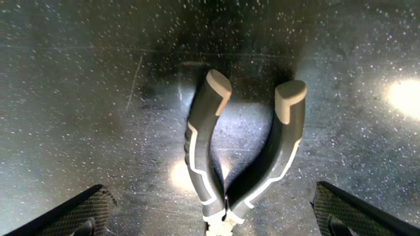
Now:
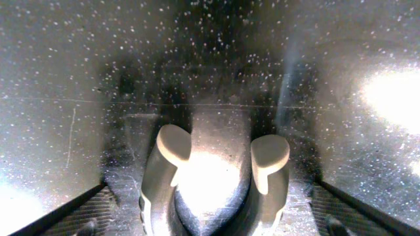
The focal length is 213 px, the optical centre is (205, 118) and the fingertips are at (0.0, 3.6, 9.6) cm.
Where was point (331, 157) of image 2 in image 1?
[337, 104]
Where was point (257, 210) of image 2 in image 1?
[279, 141]
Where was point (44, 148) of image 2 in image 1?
[111, 92]
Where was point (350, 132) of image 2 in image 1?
[353, 80]
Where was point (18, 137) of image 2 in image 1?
[93, 82]
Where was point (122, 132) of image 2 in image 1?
[175, 78]
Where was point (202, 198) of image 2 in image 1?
[231, 141]
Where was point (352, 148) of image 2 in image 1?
[354, 95]
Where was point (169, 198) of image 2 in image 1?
[211, 129]
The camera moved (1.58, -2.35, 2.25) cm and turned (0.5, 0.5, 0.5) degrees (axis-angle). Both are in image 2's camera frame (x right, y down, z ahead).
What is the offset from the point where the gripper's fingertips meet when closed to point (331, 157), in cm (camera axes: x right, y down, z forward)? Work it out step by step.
Match in image 1: (337, 104)
Lens distortion: small
Corrected for the turn = (337, 104) rotated by (-0.5, -0.5, -0.5) degrees = (334, 105)
Shift in y = 105 − 157 = -52 px
Pixels from centre = 105 − 118 = -13 px
Depth = (focal length × move down − pixels from centre × move ahead) ÷ shift = (213 × (-2.35) − (-13) × 2.25) ÷ (-52) = (-500.55 − (-29.25)) ÷ (-52) = -471.3 ÷ (-52) = 9.1 cm
Right of the camera = (x − centre x) × depth ÷ focal length = (331 − 205) × 9.1 ÷ 213 = 5.4 cm
Down from the camera = (y − centre y) × depth ÷ focal length = (157 − 118) × 9.1 ÷ 213 = 1.7 cm
Offset = (right, down, depth) − fingertips = (5.4, 1.7, 9.1) − (0.0, 3.6, 9.6) = (5.4, -1.9, -0.5) cm
Between the fingers? no
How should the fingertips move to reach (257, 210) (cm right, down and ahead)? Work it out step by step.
Match in image 1: (279, 141)
Lens distortion: small
Corrected for the turn = (279, 141) rotated by (-0.5, -0.5, -0.5) degrees = (277, 142)
Shift in y = 142 − 210 = -68 px
Pixels from centre = 142 − 118 = 24 px
Depth = (focal length × move down − pixels from centre × move ahead) ÷ shift = (213 × (-2.35) − 24 × 2.25) ÷ (-68) = (-500.55 − 54) ÷ (-68) = -554.55 ÷ (-68) = 8.2 cm
Right of the camera = (x − centre x) × depth ÷ focal length = (257 − 205) × 8.2 ÷ 213 = 2.0 cm
Down from the camera = (y − centre y) × depth ÷ focal length = (210 − 118) × 8.2 ÷ 213 = 3.5 cm
Offset = (right, down, depth) − fingertips = (2.0, 3.5, 8.2) − (0.0, 3.6, 9.6) = (2.0, -0.1, -1.4) cm
Between the fingers? maybe
